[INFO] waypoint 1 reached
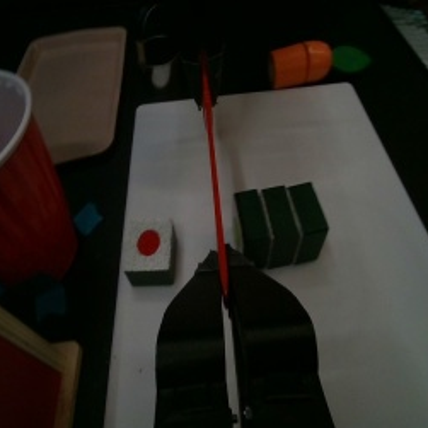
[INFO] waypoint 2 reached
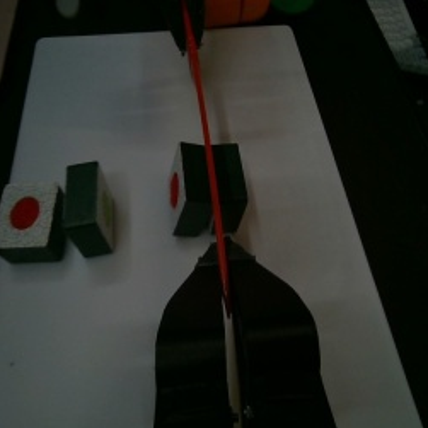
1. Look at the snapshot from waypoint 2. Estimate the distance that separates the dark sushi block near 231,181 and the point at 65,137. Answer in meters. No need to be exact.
Roughly 0.14 meters.
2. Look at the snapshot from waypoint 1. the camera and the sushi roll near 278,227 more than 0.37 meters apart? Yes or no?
no
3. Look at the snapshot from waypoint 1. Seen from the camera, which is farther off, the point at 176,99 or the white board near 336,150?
The point at 176,99 is further.
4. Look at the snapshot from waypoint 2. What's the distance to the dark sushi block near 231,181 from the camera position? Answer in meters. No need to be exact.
Looks like 0.15 meters.
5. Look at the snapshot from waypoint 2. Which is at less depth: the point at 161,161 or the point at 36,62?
The point at 161,161 is closer to the camera.
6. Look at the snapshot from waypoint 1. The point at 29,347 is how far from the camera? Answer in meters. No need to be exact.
0.15 meters from the camera.
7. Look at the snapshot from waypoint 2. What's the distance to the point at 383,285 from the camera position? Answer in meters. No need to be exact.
Approximately 0.17 meters.
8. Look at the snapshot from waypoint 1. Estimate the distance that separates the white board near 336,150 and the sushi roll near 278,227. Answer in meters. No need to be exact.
~0.13 meters
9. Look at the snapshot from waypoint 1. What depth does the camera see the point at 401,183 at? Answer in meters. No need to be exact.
0.25 meters.
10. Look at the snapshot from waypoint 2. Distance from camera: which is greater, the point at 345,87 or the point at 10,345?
The point at 345,87 lies farther out.
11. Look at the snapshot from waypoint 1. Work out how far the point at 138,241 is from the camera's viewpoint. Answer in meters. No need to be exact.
Roughly 0.21 meters.
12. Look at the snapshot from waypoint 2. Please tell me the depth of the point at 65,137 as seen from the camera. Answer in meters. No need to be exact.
Approximately 0.20 meters.
